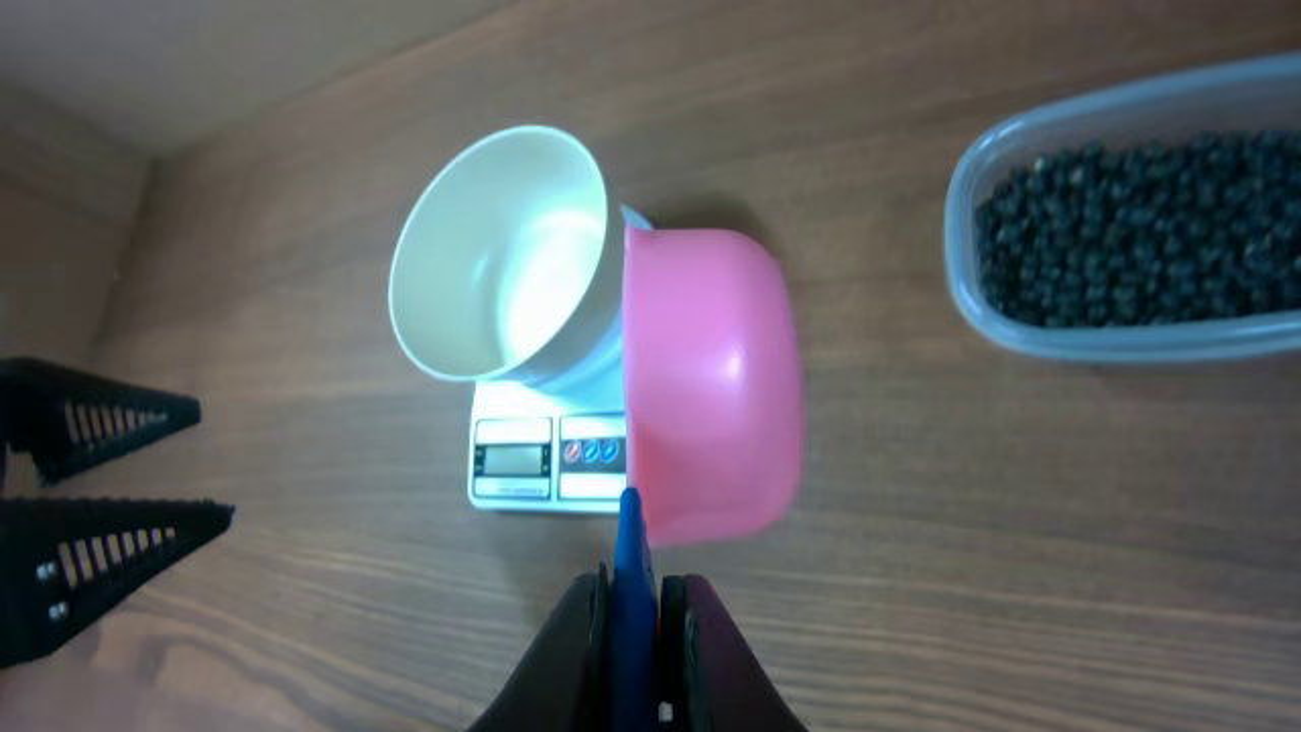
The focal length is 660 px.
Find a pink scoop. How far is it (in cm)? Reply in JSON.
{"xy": [712, 348], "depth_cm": 11.6}
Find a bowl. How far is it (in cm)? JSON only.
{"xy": [1241, 94], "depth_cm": 27.1}
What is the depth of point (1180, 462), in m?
0.299
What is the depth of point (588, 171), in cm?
40.8
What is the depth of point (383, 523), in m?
0.524
